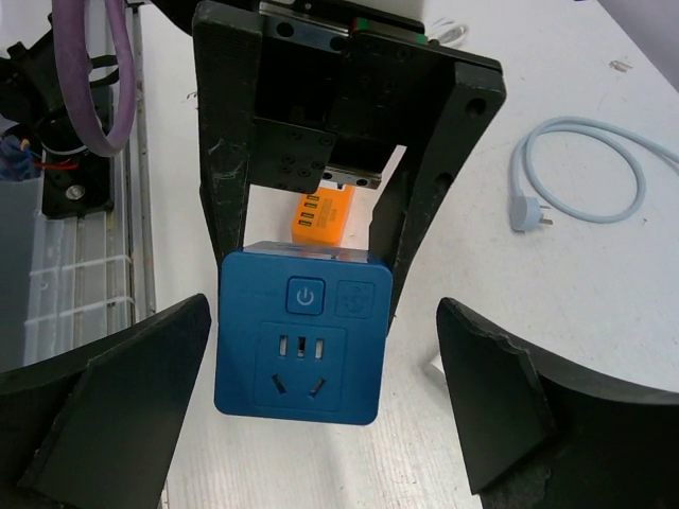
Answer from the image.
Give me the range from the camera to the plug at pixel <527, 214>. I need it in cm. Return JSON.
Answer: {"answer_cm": 42.3}
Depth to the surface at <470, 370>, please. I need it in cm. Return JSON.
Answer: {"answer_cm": 11.4}
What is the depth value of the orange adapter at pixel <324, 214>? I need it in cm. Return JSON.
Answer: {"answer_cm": 41.3}
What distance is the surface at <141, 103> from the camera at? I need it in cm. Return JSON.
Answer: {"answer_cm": 51.6}
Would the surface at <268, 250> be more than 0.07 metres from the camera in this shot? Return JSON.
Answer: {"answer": true}
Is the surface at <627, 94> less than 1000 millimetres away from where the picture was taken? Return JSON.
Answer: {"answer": true}
